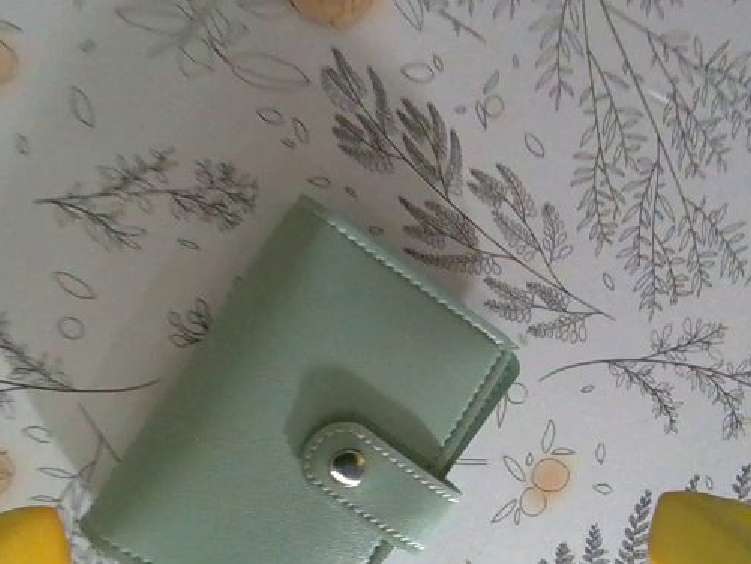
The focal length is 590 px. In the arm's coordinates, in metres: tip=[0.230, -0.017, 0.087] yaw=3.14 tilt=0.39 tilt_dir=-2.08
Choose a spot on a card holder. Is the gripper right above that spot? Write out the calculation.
Card holder: at (299, 449)
Spot straight below the gripper: (310, 426)
Error right in the image ≈ -0.003 m
Error up in the image ≈ -0.006 m
Image right, in the arm's axes = (cos(yaw), sin(yaw)) = (cos(3.14), sin(3.14)) = (-1.000, 0.002)
Image up, in the arm's axes = (-sin(yaw), cos(yaw)) = (-0.002, -1.000)
Move = error right · image right + error up · image up = -0.003 · (-1.000, 0.002) + (-0.006) · (-0.002, -1.000) = (0.003, 0.006) m
New position = tip + move = (0.230, -0.017) + (0.003, 0.006) = (0.233, -0.011) m
Distance to move = √(0.003² + 0.006²) = 0.007 m
Lined up (within 0.02 m)? 0.007 < 0.02, so yes
